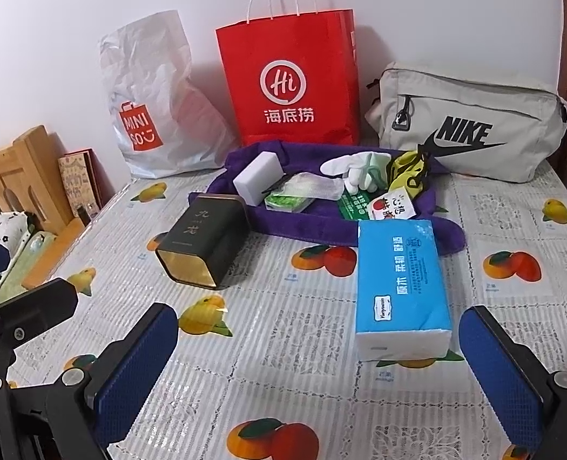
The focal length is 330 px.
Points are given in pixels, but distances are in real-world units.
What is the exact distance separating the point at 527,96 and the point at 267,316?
54.0cm

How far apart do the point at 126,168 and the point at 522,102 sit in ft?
3.289

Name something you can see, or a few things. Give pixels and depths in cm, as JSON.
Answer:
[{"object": "tabletop", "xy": [312, 384], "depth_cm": 29.5}, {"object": "blue tissue pack", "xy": [403, 285], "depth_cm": 29.7}]

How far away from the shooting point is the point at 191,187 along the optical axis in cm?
62.6

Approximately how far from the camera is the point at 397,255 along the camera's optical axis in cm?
32.6

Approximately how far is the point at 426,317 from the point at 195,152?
517 mm

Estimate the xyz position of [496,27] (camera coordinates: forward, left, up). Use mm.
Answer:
(477, -422, 410)

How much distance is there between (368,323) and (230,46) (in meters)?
0.513

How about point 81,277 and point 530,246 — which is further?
point 81,277

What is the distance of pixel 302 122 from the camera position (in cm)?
58.7

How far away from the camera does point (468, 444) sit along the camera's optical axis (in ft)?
0.692

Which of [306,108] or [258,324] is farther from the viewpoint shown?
[306,108]

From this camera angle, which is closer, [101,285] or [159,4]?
[101,285]

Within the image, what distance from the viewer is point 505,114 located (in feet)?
1.431

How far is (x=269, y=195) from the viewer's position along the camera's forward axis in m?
0.511

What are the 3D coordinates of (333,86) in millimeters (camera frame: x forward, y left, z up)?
(525, -83, 245)

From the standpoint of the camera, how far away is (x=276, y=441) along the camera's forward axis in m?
0.257

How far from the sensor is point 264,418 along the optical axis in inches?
10.86
